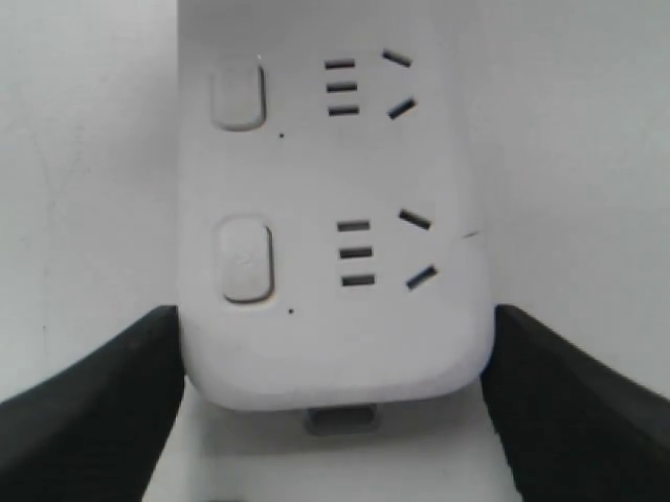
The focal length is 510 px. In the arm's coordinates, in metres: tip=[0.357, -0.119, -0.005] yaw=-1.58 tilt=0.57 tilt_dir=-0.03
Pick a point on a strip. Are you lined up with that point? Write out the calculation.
Strip: at (335, 315)
Spot straight below the gripper: (340, 365)
Offset right in the image ≈ -0.001 m
Offset up in the image ≈ 0.010 m
Image right, in the arm's axes = (cos(yaw), sin(yaw)) = (cos(-1.58), sin(-1.58)) = (-0.009, -1.000)
Image up, in the arm's axes = (-sin(yaw), cos(yaw)) = (1.000, -0.009)
Move = offset right · image right + offset up · image up = -0.001 · (-0.009, -1.000) + 0.010 · (1.000, -0.009) = (0.010, 0.001) m
New position = tip + move = (0.357, -0.119) + (0.010, 0.001) = (0.367, -0.118) m
Length of the move = √(0.010² + 0.001²) = 0.010 m
Lined up (within 0.02 m)? 0.010 < 0.02, so yes
